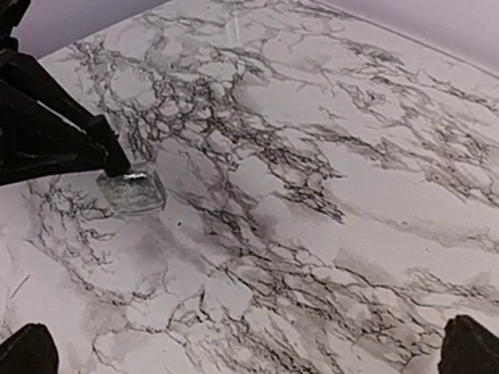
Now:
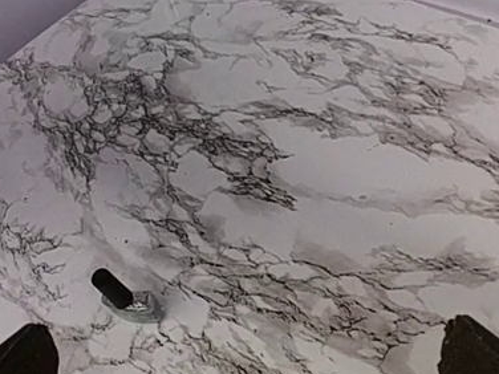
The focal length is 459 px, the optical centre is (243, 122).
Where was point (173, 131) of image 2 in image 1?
[236, 136]
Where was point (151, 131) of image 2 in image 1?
[216, 132]
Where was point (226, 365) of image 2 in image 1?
[260, 348]
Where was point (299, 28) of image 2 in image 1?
[363, 68]
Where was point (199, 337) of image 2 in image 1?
[238, 320]
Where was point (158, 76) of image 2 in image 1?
[227, 85]
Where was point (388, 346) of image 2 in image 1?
[411, 354]
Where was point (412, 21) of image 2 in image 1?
[465, 82]
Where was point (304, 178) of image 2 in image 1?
[354, 198]
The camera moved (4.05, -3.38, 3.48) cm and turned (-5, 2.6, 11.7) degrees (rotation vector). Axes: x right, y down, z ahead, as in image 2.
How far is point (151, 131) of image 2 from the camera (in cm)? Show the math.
Same point in image 1: (216, 132)
Lens distortion: small
Corrected for the turn = (216, 132) rotated by (5, -2.6, -11.7) degrees = (194, 100)
Disparity in x = 194 - 151 = 43 px
Pixels from centre = 194 - 243 = -49 px
Depth = (focal length × move right - pixels from centre × move ahead) / disparity = (459 × 4.05 - (-49) × 3.48) / 43 = (1858.95 - (-170.52)) / 43 = 2029.47 / 43 = 47.2 cm
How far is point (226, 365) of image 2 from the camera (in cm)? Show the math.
Same point in image 1: (260, 348)
Lens distortion: too large to triangulate
Depth ≈ 28.4 cm
